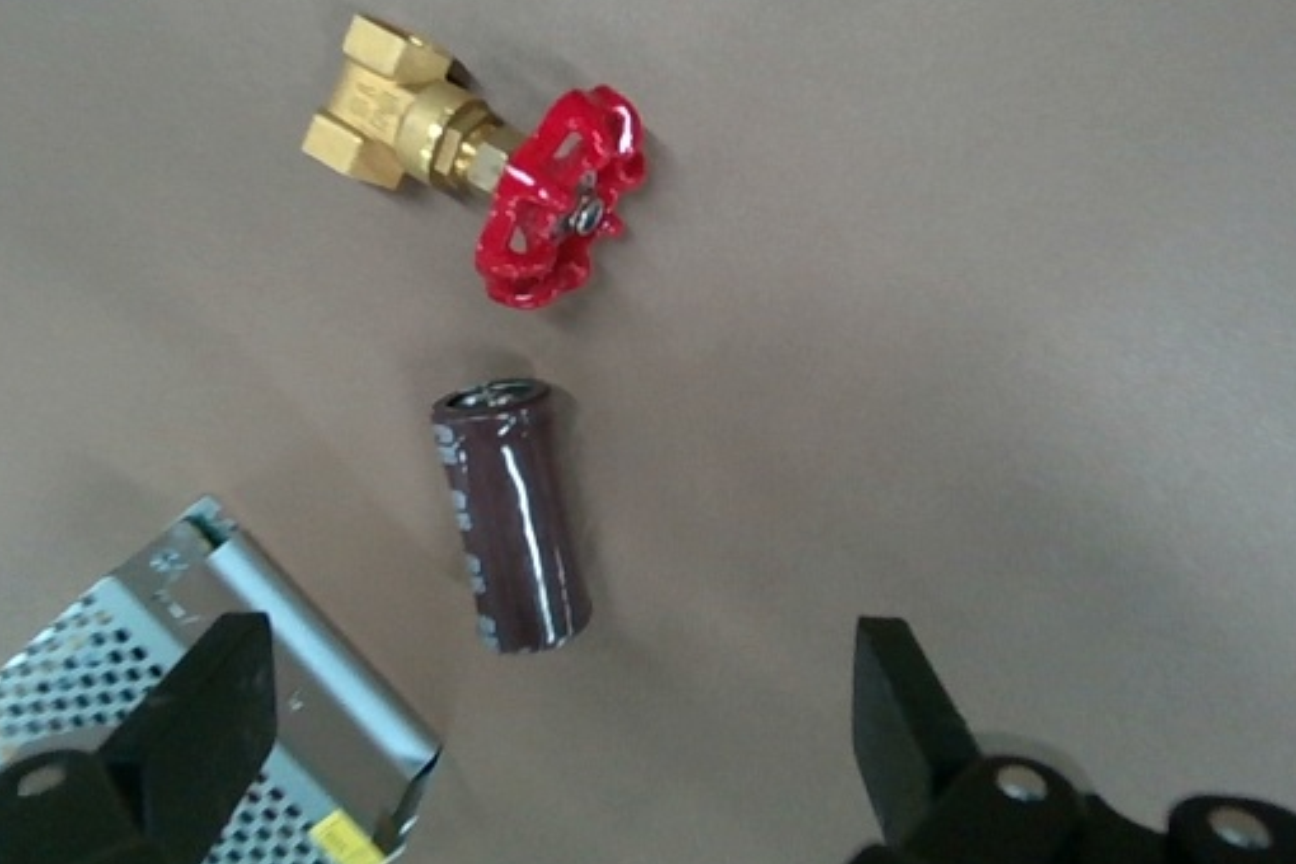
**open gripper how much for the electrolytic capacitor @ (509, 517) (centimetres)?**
2.5

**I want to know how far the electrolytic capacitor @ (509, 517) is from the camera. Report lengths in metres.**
0.231

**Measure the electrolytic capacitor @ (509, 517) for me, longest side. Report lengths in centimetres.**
6.6

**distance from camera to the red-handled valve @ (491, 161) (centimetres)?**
21.5

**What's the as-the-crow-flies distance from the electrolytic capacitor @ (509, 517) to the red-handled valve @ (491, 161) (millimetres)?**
83

